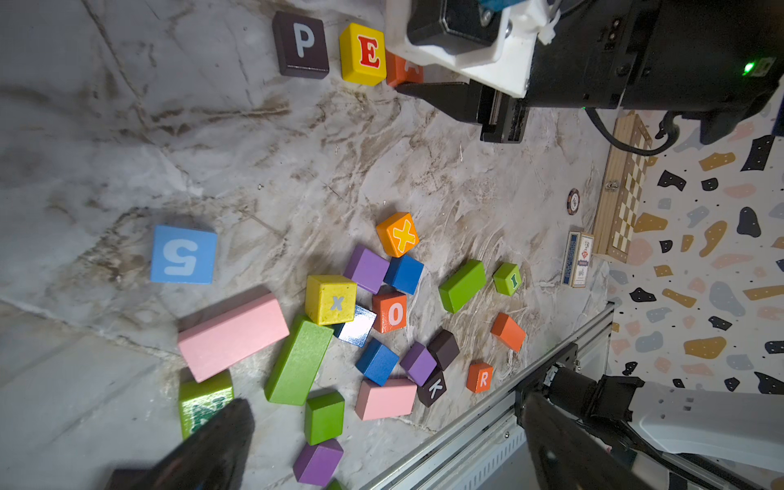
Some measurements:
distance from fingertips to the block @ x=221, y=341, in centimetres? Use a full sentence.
The separation between the fingertips and the block @ x=221, y=341 measures 13.4 cm.
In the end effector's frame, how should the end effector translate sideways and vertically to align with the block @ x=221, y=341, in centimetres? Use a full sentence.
The in-plane displacement from the gripper axis to the block @ x=221, y=341 amounts to 10.7 cm to the left and 3.9 cm down.
